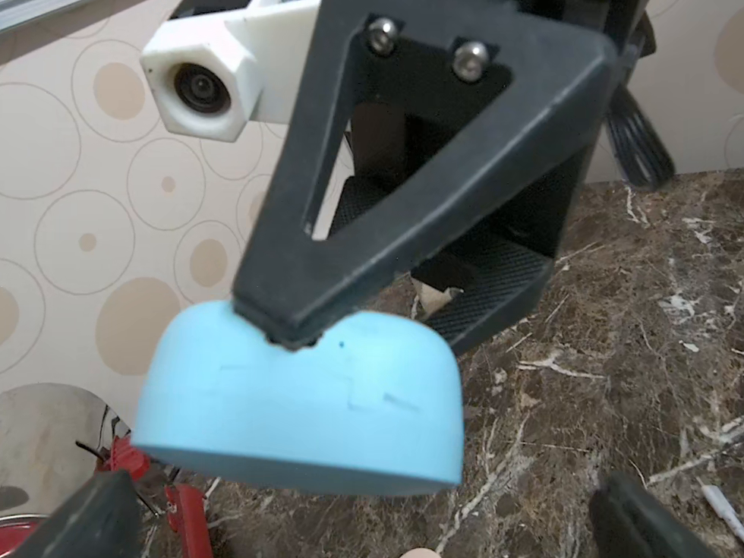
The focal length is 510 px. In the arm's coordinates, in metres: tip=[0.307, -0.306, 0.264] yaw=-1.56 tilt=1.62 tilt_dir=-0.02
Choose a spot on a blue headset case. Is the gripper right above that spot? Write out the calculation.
Blue headset case: at (300, 418)
Where the gripper would land: (362, 497)
Offset right in the image ≈ 0.000 m
Offset up in the image ≈ -0.006 m (as if seen from straight overhead; perspective puts the point's pixel above the landing spot)
Image right, in the arm's axes = (cos(yaw), sin(yaw)) = (cos(-1.56), sin(-1.56)) = (0.011, -1.000)
Image up, in the arm's axes = (-sin(yaw), cos(yaw)) = (1.000, 0.011)
Move = offset right × image right + offset up × image up = 0.000 × (0.011, -1.000) + (-0.006) × (1.000, 0.011) = (-0.006, 0.000) m
New position = tip + move = (0.307, -0.306) + (-0.006, 0.000) = (0.301, -0.306) m
Length of the move = √((-0.006)² + 0.000²) = 0.006 m
Lined up (within 0.02 m)? 0.006 < 0.02, so yes
